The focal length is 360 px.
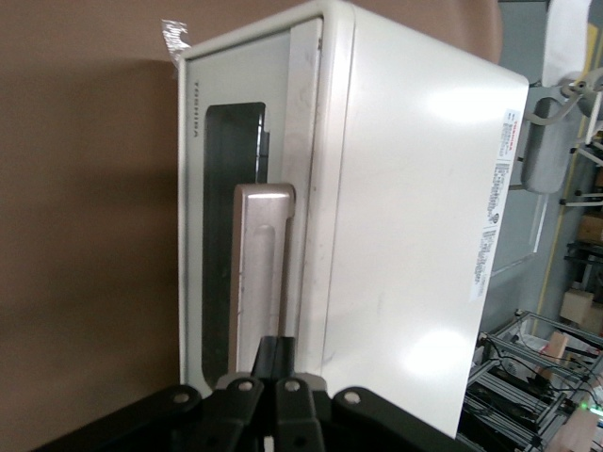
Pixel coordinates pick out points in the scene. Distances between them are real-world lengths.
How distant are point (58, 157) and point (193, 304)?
0.15 meters

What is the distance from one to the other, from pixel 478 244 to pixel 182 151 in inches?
9.58

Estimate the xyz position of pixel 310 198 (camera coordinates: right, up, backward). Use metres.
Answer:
(0.002, 0.013, -0.165)

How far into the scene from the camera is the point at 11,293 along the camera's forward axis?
268 mm

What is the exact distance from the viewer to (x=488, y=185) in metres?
0.26

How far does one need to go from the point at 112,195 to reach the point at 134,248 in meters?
0.05

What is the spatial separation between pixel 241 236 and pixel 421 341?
157mm

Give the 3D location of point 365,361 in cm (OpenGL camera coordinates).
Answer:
(3.5, -7.8, -21.1)

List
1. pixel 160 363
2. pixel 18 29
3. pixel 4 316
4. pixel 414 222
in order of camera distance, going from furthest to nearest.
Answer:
pixel 160 363 → pixel 4 316 → pixel 18 29 → pixel 414 222

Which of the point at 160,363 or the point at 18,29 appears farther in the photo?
the point at 160,363

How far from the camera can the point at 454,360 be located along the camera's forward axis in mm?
294

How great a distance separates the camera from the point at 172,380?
371mm

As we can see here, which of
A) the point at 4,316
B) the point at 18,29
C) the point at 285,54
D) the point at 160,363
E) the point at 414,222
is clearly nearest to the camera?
the point at 285,54

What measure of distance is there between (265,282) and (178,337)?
23.8 centimetres

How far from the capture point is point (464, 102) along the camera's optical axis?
0.713 feet

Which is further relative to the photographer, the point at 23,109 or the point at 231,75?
the point at 23,109

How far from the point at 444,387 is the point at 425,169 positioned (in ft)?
0.62

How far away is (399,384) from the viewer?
24.3cm

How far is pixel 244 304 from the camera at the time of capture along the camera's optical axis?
17.2cm

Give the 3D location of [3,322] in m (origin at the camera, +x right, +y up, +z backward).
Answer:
(-0.225, -0.072, -0.268)

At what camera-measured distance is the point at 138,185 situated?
30.9cm

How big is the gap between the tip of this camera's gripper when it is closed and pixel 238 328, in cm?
3.0

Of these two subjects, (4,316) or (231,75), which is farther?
(4,316)

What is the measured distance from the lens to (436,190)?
0.22m

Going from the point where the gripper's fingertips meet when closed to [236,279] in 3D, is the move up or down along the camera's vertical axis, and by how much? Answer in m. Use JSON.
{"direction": "up", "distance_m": 0.029}

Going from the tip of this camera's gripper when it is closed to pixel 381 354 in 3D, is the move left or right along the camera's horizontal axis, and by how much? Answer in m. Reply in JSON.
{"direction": "right", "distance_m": 0.055}

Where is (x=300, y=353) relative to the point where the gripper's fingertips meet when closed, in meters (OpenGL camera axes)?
(0.007, -0.010, -0.026)
